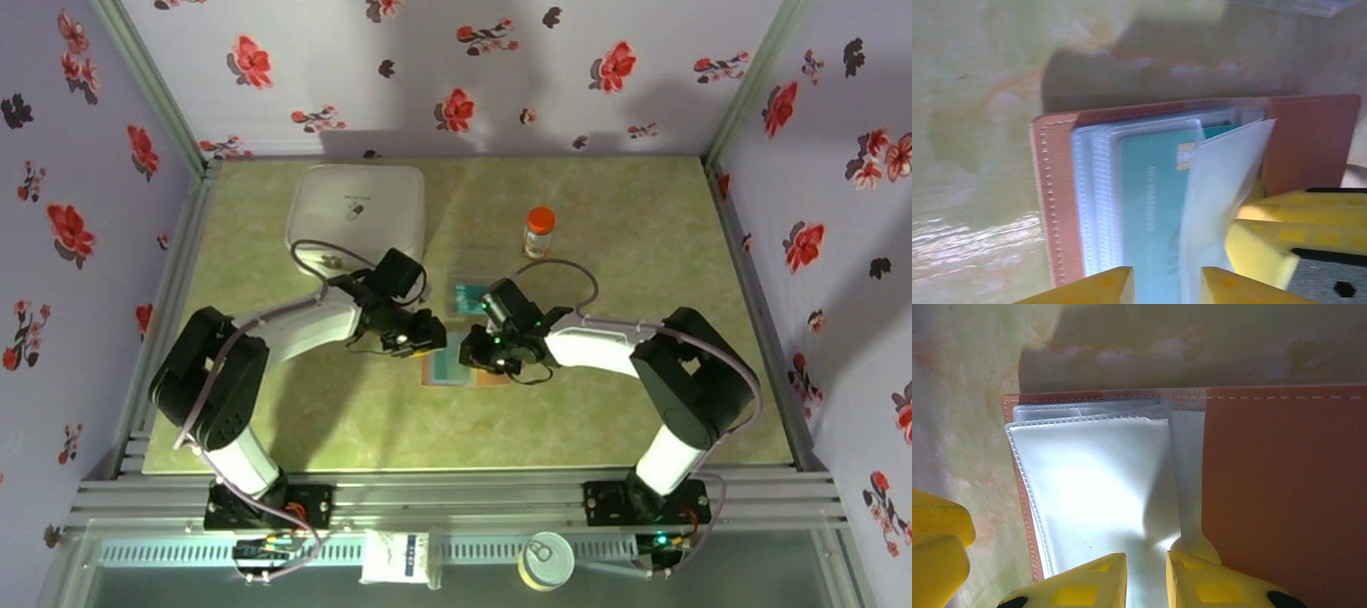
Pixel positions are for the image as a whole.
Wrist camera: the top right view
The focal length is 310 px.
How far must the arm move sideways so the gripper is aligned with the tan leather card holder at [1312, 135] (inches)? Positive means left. -2.9
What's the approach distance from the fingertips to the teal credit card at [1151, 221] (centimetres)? 2.7
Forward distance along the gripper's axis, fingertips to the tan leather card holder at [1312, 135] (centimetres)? 7.5
